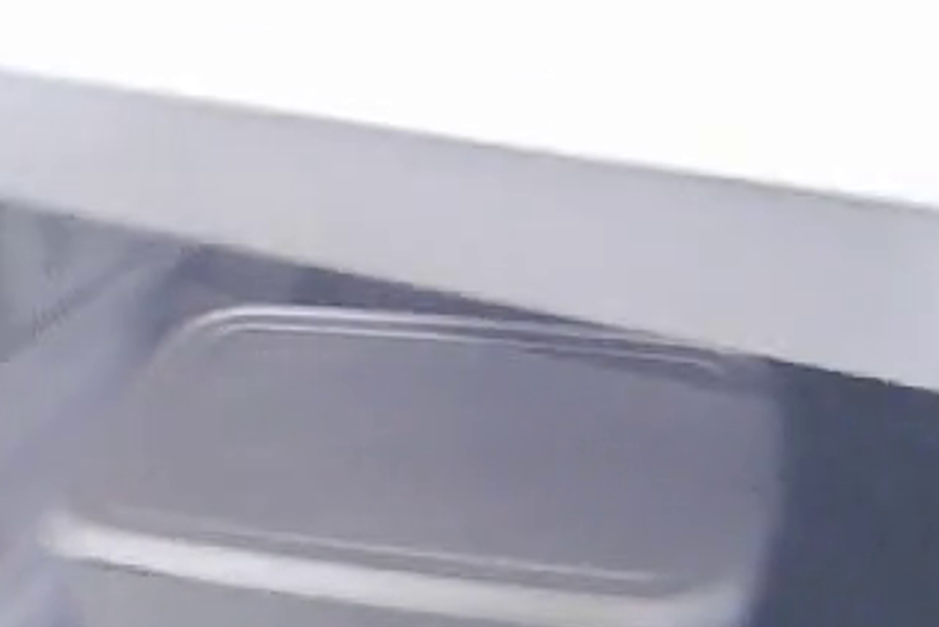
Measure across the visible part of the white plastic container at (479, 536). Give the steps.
True size ~ 19.3 cm
Opposite edges: (88, 467), (759, 579)
Apparent size = sqrt((759 - 88)**2 + (579 - 467)**2) = 680 px
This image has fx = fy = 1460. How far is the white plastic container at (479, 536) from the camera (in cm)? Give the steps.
Depth = focal length * true size / apparent size = 1460 * 19.3 / 680 = 41.4 cm
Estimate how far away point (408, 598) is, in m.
0.376
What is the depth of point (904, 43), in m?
0.271
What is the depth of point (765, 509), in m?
0.387
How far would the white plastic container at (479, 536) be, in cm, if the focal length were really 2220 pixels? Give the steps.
Depth = focal length * true size / apparent size = 2220 * 19.3 / 680 = 63.0 cm
